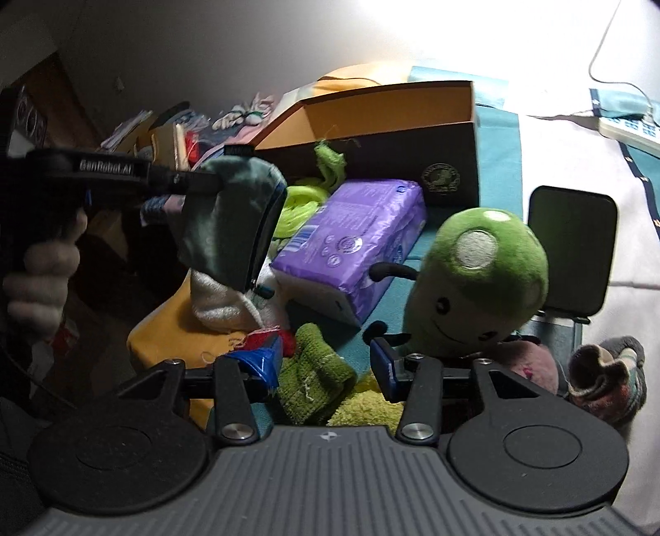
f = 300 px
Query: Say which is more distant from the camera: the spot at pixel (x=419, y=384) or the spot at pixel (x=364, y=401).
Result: the spot at pixel (x=364, y=401)
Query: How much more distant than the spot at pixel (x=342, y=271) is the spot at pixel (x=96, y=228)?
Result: 825 millimetres
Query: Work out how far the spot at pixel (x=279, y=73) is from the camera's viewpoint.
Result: 799 millimetres
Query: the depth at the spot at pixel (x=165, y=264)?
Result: 1132 millimetres
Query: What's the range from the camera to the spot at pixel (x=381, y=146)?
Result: 319 millimetres
